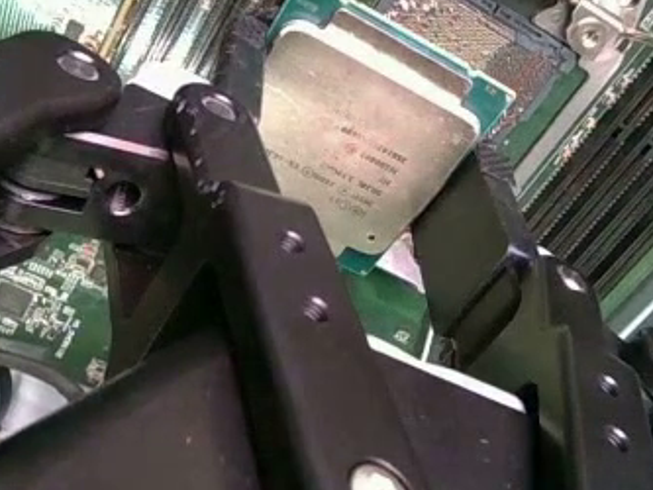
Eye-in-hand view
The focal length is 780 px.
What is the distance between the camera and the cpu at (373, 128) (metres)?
0.146 m.
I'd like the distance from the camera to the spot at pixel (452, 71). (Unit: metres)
0.145 m.
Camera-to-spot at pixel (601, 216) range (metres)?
0.223 m.
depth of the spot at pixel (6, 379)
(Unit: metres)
0.262 m.
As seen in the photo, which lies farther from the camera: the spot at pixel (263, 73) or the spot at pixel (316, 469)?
The spot at pixel (263, 73).
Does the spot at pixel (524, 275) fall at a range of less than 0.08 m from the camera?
Nope.
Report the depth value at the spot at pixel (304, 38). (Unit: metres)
0.134 m.
